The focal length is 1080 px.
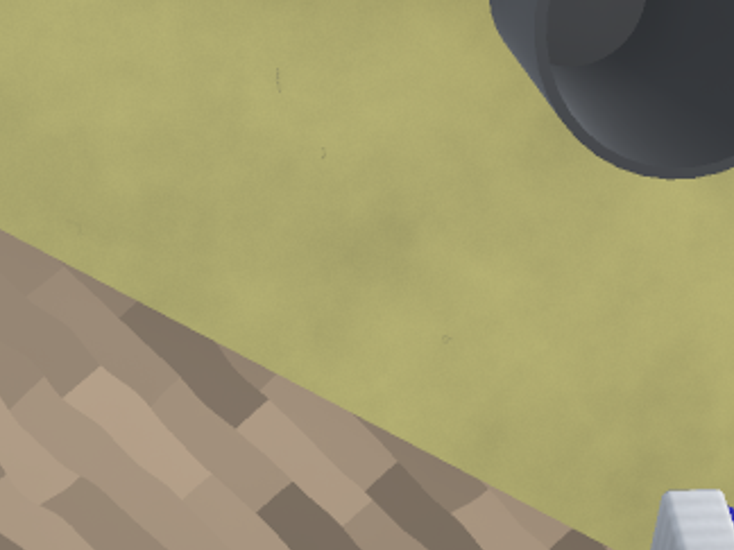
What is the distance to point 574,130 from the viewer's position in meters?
0.265

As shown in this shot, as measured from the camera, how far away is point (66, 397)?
38.1 centimetres

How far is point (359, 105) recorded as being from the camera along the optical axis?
356 mm

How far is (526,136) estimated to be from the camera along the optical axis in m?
0.367

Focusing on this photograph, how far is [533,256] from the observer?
38.2 centimetres

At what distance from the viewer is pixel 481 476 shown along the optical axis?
409 millimetres

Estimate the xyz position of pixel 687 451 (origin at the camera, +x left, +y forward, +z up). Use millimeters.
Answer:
(-122, 417, -67)

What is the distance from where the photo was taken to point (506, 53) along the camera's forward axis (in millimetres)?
356

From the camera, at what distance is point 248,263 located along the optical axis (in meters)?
0.370

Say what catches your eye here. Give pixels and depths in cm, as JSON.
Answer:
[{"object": "cup", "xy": [673, 12], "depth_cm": 33.5}]
